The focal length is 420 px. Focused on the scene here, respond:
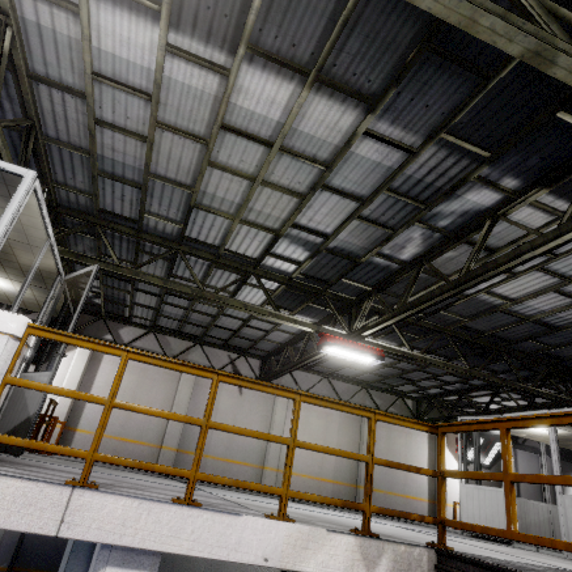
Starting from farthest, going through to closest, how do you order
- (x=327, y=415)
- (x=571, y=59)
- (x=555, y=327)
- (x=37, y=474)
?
(x=327, y=415) > (x=555, y=327) > (x=37, y=474) > (x=571, y=59)

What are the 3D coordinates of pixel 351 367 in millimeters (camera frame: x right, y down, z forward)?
(2579, 3200, 16897)

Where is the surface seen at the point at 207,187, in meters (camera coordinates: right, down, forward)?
(-1.48, -1.85, 7.76)

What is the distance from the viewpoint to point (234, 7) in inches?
182

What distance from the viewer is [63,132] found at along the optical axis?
697cm

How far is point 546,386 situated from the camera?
49.1ft

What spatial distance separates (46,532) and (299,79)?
5.57 metres

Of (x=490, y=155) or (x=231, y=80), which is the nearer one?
(x=231, y=80)

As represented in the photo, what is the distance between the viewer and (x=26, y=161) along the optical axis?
6882 millimetres

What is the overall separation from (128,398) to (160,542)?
12.4 m

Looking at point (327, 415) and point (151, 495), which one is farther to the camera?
point (327, 415)

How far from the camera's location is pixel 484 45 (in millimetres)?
4607

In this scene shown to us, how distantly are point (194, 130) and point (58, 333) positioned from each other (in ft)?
12.4

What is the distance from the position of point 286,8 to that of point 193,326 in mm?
12446

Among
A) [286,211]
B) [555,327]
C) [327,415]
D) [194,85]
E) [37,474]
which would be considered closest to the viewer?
[37,474]

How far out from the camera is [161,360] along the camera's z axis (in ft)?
14.9

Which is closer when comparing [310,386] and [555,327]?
[555,327]

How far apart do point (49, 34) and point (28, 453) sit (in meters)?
9.13

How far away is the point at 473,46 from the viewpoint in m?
4.64

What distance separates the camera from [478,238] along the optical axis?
7156 millimetres

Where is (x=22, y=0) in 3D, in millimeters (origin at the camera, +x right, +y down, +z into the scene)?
(-3229, -3500, 4906)

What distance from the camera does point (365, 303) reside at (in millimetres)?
10415

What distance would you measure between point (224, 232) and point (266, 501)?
220 inches
